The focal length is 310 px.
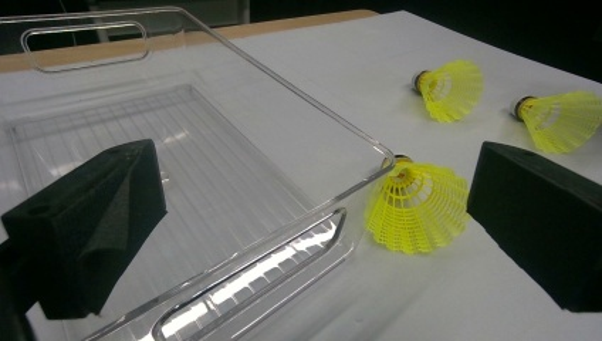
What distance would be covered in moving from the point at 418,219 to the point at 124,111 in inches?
10.68

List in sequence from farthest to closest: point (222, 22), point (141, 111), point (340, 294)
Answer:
1. point (222, 22)
2. point (141, 111)
3. point (340, 294)

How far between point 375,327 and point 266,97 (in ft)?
0.53

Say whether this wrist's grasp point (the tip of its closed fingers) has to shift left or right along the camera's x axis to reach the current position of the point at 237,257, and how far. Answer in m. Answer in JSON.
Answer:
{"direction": "left", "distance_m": 0.026}

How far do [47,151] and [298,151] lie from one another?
196 millimetres

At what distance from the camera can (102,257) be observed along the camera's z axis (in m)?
0.06

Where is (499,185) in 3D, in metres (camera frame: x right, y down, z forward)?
(0.051, 0.004, 0.079)

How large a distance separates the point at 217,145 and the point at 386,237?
15.5 centimetres

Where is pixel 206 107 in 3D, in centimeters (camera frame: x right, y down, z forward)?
(-9.3, -6.2, 30.2)

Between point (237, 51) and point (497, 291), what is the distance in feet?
0.77

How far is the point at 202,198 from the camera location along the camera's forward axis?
21.7cm

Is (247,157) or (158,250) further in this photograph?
(247,157)

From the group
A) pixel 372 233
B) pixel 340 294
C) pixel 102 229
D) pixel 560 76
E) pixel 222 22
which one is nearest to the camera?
pixel 102 229

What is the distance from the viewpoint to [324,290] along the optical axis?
0.18 m

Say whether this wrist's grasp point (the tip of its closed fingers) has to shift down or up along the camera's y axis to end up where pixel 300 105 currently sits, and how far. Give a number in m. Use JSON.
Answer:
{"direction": "up", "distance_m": 0.035}

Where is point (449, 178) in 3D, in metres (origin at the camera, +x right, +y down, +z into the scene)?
(0.098, 0.005, 0.204)

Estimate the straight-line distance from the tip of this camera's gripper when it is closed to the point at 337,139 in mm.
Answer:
69

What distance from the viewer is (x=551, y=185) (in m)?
0.07

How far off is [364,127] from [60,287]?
286mm

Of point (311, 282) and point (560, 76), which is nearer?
point (311, 282)

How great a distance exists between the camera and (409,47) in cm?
51.5

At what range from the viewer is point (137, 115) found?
28.2 centimetres

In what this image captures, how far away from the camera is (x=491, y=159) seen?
8.1cm

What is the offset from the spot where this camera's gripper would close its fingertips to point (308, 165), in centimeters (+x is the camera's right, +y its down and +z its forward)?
(0.2, 0.0, 14.9)

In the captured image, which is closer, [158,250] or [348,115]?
[158,250]

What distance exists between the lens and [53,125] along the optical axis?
0.26 meters

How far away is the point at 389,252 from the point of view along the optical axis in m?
0.20
